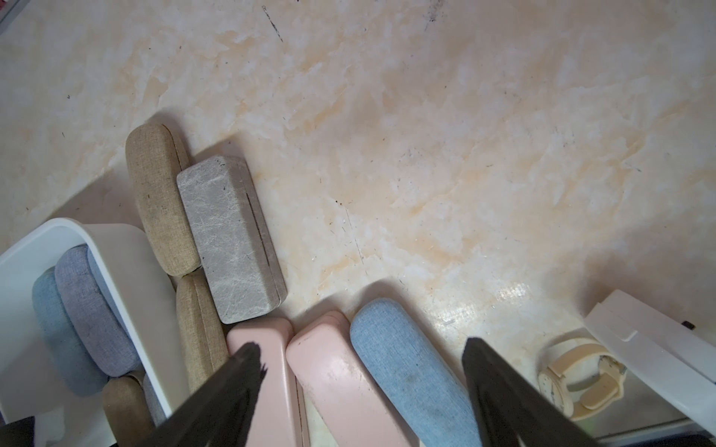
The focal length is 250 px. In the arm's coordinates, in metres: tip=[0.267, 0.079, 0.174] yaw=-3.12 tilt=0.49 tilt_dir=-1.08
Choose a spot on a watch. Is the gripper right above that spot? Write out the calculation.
Watch: at (580, 379)
Going straight down, the gripper lands at: (400, 267)
Gap right in the picture: about 0.165 m
Gap up in the picture: about -0.090 m
Picture right, in the arm's axes = (cos(yaw), sin(yaw)) = (cos(-3.12), sin(-3.12)) = (-1.000, -0.022)
Picture up, in the arm's axes = (-sin(yaw), cos(yaw)) = (0.022, -1.000)
Move = gap right * picture right + gap up * picture up = 0.165 * (-1.000, -0.022) + (-0.090) * (0.022, -1.000) = (-0.167, 0.086) m
New position = tip + move = (0.267, 0.079) + (-0.167, 0.086) = (0.100, 0.165) m
Length of the move = sqrt((-0.167)^2 + 0.086^2) = 0.188 m
Lined up (within 0.02 m)? 0.188 >= 0.02, so no
